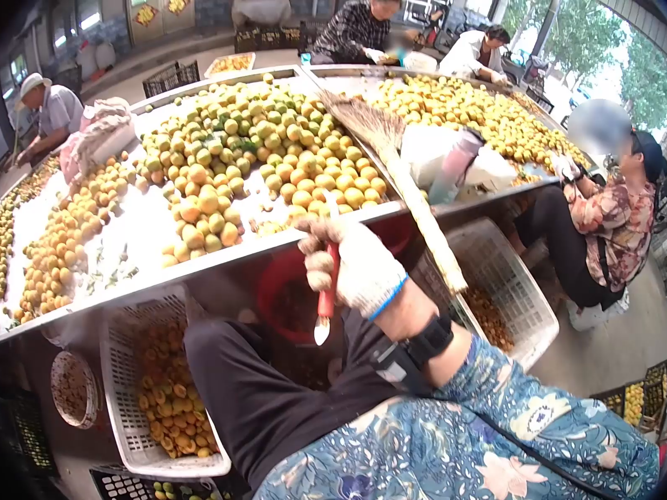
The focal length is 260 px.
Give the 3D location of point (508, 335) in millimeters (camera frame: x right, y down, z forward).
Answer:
(723, 361, 855)

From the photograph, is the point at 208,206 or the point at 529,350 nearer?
the point at 208,206

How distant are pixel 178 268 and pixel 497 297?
1084 mm

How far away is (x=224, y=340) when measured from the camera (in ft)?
1.26

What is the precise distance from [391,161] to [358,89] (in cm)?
63.4

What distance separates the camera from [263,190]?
2.079ft

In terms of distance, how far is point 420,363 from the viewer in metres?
0.25

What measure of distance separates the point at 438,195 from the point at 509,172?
8.92 inches

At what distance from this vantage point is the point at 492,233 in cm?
82.8

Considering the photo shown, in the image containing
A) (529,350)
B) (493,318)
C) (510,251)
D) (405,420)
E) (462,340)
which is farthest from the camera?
(493,318)

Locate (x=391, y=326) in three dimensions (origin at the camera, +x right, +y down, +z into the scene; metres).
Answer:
(0.062, 0.083, 0.268)

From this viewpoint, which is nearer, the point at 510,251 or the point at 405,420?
the point at 405,420

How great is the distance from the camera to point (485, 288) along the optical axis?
94.8 cm

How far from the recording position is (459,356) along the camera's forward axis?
0.24m

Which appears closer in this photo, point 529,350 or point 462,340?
point 462,340

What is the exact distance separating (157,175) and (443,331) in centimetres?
80.7

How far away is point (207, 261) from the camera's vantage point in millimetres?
492

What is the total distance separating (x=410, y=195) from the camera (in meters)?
0.57

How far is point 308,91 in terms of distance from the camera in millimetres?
868

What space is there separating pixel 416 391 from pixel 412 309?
0.10 metres

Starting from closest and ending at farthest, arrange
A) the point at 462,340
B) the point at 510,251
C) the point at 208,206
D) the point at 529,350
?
the point at 462,340, the point at 208,206, the point at 529,350, the point at 510,251

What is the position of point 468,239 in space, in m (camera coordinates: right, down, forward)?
(0.511, -0.038, 0.885)

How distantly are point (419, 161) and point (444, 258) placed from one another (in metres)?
0.32
